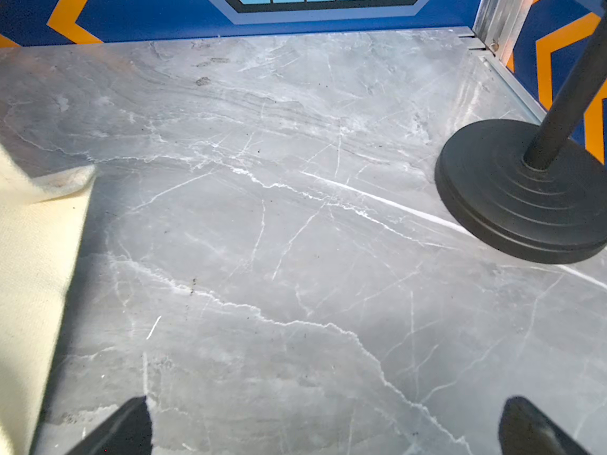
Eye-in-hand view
How far forward of the tool tip is the black round stand located at (544, 215), along the tool axis? Round it.
I'd say 13 centimeters.
